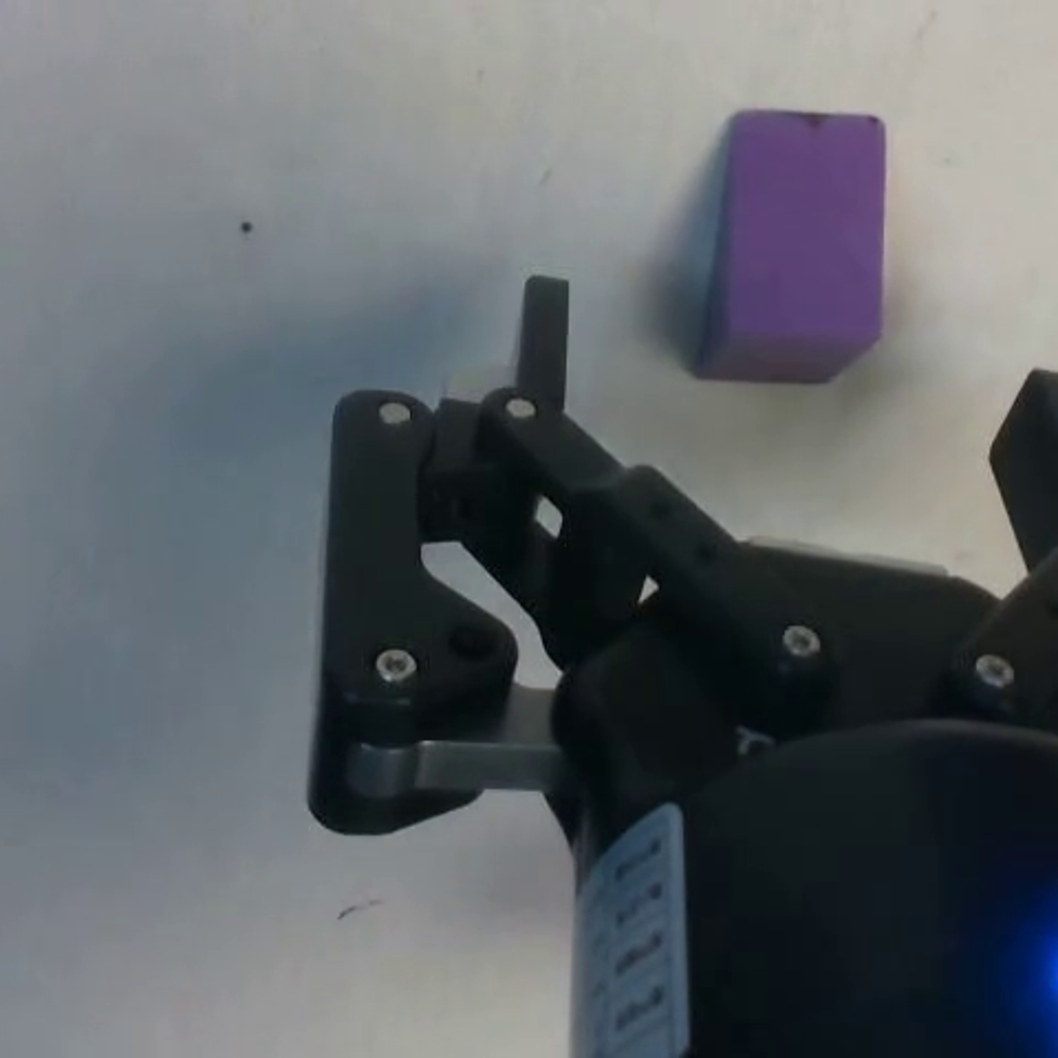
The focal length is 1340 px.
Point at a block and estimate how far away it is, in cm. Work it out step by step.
Pixel: (799, 270)
Endpoints: (789, 380), (801, 113)
Size in the image = √((801 - 789)² + (380 - 113)²) = 267 px
Real size ≈ 5.3 cm
Depth = focal length × real size / size in the image = 1340 × 5.3 / 267 = 26.6 cm
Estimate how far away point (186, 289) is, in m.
0.268
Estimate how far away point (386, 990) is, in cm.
42.4
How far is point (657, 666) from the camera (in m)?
0.144
